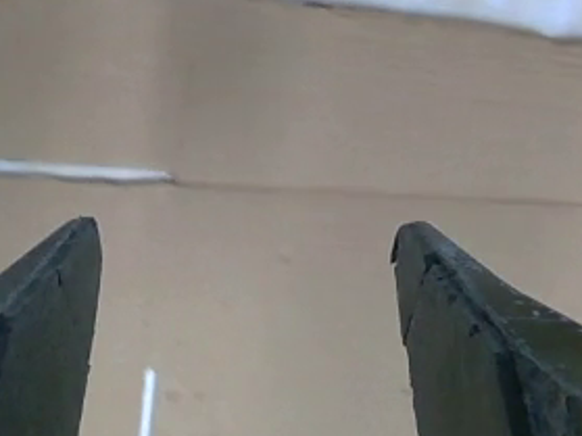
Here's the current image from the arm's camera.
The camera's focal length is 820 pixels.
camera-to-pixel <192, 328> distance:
25.9 cm
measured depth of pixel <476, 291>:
11.1 cm
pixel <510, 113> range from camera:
28.1 cm
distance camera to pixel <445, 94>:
27.1 cm
